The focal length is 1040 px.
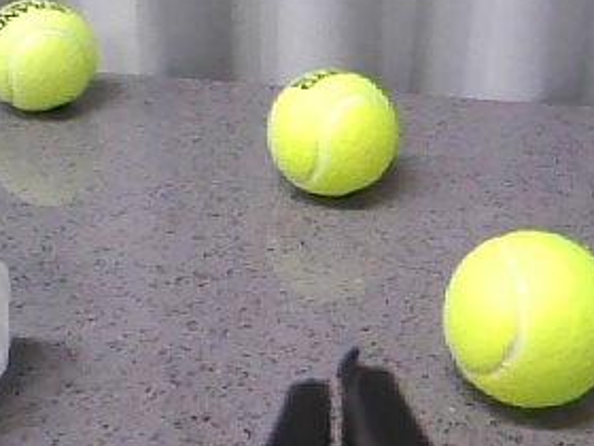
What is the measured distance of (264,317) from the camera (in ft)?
1.50

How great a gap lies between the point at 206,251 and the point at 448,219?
12.8 cm

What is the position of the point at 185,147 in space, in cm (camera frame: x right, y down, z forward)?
(-6.5, -4.4, 60.8)

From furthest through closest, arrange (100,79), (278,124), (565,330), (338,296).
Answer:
(100,79), (278,124), (338,296), (565,330)

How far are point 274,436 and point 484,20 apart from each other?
0.61m

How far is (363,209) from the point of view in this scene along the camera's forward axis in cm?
54.8

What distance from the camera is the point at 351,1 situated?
678mm

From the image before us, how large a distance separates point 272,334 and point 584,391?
5.13 inches

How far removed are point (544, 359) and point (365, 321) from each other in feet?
0.33

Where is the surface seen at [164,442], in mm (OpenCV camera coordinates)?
(-48, 79, 386)

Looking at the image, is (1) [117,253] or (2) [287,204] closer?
(1) [117,253]

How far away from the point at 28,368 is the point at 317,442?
345 mm

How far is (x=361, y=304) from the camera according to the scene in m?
0.47

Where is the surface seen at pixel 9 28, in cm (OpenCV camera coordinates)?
(-16.7, -11.3, 60.7)

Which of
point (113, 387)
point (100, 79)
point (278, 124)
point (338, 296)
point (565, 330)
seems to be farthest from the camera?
point (100, 79)

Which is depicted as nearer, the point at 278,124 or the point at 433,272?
the point at 433,272

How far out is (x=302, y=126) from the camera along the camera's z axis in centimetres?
52.6

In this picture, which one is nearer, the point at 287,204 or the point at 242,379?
the point at 242,379

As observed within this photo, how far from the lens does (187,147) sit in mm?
608

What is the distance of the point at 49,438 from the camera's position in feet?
1.27

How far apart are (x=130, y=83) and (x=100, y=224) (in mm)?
194

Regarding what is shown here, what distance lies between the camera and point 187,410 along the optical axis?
0.40 m

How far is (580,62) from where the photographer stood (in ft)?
2.30
